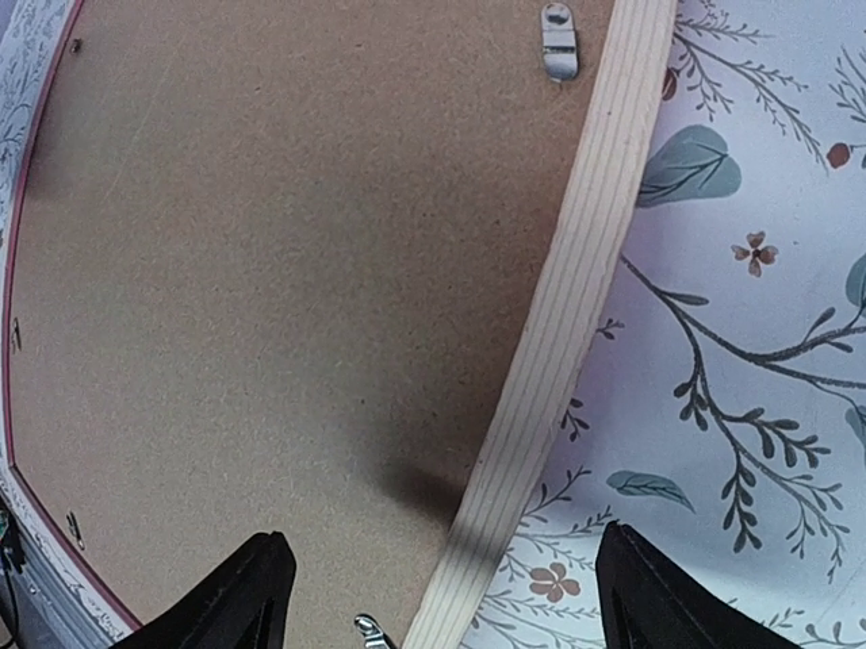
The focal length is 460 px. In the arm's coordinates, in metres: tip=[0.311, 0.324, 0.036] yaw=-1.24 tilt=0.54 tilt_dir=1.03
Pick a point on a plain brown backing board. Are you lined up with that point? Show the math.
Plain brown backing board: at (290, 212)
Going straight down, the gripper lands at: (462, 529)
Gap right in the image: about -0.057 m
Gap up in the image: about 0.085 m
Image right, in the arm's axes = (cos(yaw), sin(yaw)) = (cos(-1.24), sin(-1.24)) = (0.325, -0.946)
Image up, in the arm's axes = (-sin(yaw), cos(yaw)) = (0.946, 0.325)
Move = gap right * image right + gap up * image up = -0.057 * (0.325, -0.946) + 0.085 * (0.946, 0.325) = (0.062, 0.082) m
Target = tip + move = (0.311, 0.324) + (0.062, 0.082) = (0.373, 0.406) m
Distance to move = sqrt(0.062^2 + 0.082^2) = 0.103 m
Lined up (within 0.02 m)? 0.103 >= 0.02, so no
